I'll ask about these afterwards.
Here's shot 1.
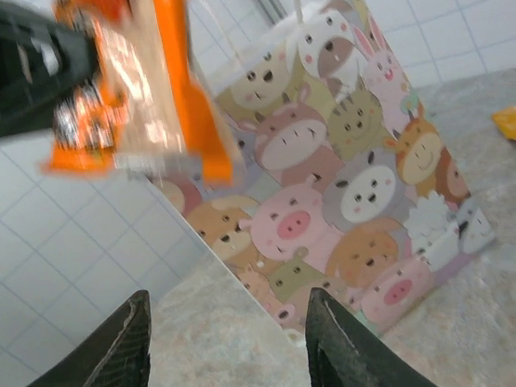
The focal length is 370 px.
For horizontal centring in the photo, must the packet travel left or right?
right

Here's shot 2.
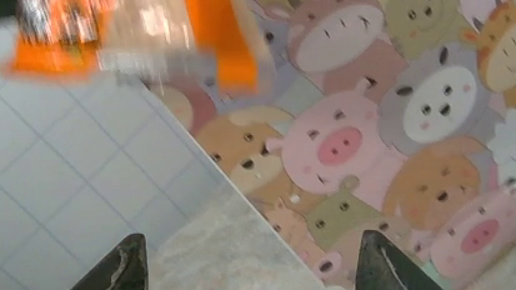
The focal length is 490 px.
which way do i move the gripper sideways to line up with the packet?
left

